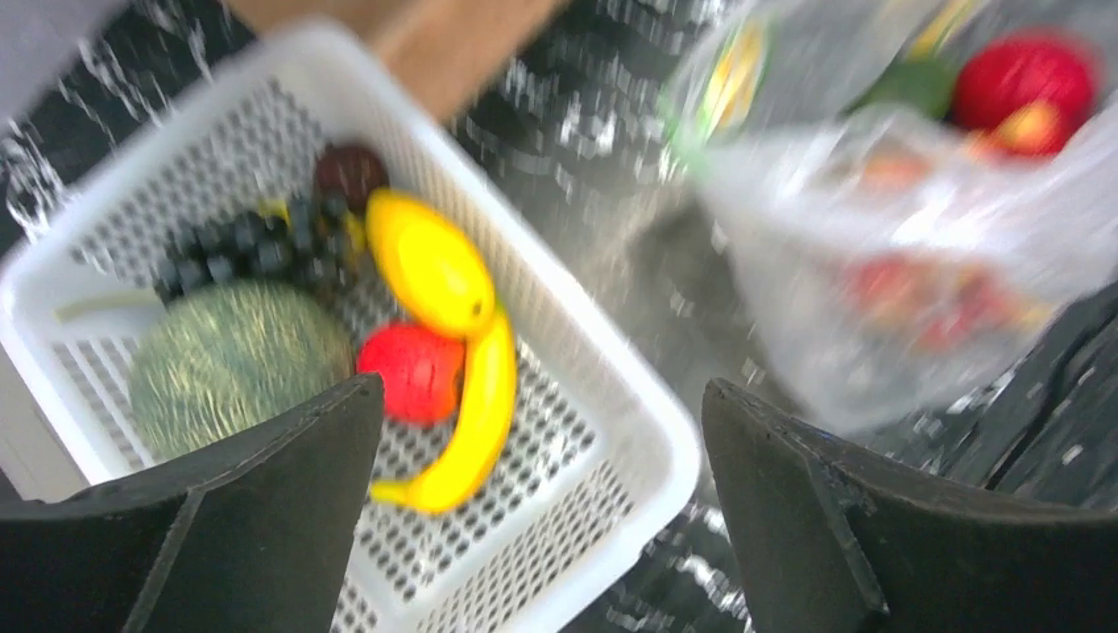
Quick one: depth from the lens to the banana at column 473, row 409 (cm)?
35.4
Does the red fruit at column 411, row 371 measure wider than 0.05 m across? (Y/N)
Y
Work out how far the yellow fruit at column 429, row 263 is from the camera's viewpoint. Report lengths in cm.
32.4
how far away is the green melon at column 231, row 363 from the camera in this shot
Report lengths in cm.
28.8
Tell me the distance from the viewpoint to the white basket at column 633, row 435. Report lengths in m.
0.307
